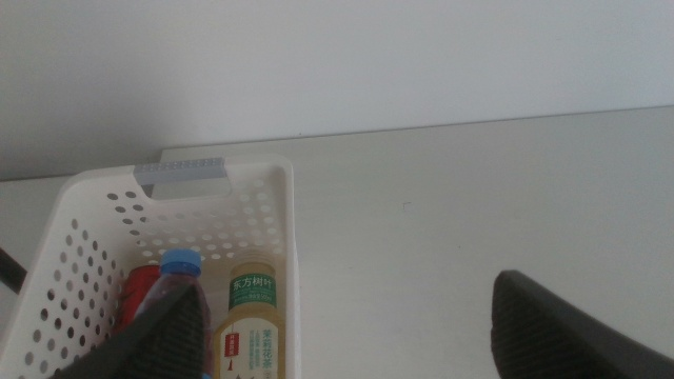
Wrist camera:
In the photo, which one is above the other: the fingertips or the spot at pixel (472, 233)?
In the photo, the spot at pixel (472, 233) is above the fingertips.
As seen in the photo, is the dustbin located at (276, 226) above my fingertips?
Yes.
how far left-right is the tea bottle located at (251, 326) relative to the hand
My estimate is 6.9 cm left.
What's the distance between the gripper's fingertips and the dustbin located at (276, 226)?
Roughly 30.6 cm.
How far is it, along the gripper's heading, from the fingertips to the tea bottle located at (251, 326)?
Something like 19.8 cm.
